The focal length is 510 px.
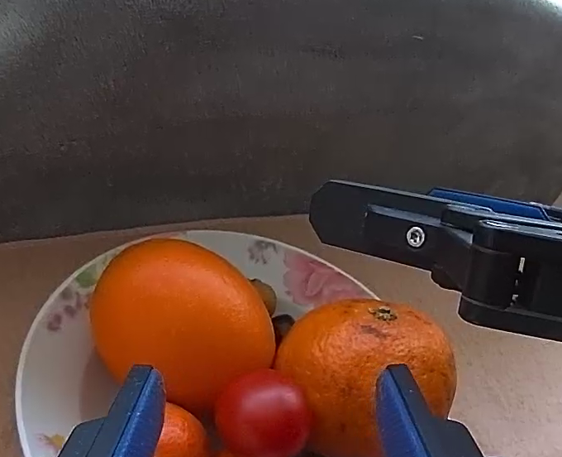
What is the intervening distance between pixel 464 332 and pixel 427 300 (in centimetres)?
3.0

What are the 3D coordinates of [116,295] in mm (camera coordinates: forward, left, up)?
(173, 59, -23)

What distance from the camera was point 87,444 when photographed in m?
0.087

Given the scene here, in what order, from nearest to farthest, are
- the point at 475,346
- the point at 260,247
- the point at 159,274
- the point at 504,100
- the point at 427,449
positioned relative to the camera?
the point at 427,449 < the point at 159,274 < the point at 260,247 < the point at 475,346 < the point at 504,100

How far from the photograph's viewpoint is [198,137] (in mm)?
228

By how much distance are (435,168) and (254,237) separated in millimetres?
147

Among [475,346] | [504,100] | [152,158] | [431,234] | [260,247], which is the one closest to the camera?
[431,234]

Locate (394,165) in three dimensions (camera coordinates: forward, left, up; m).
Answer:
(0.312, -0.071, 0.039)

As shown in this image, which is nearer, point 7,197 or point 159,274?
point 159,274

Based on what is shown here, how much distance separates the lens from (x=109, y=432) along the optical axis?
0.296ft

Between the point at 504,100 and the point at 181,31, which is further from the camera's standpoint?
the point at 504,100

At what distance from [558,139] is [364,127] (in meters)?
0.197

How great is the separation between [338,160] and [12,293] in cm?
18.8

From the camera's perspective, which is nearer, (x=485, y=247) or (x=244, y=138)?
(x=485, y=247)

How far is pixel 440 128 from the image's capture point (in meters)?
0.302

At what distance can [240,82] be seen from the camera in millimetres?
217

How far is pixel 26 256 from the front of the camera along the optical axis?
0.742 feet

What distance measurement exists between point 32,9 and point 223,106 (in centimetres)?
9.6

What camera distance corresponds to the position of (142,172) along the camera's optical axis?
0.747 ft

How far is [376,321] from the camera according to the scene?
0.179 m

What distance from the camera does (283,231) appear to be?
29.7 cm

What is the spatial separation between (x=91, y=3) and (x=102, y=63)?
0.024 metres

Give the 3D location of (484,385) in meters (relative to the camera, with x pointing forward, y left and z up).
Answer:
(0.263, -0.116, -0.088)
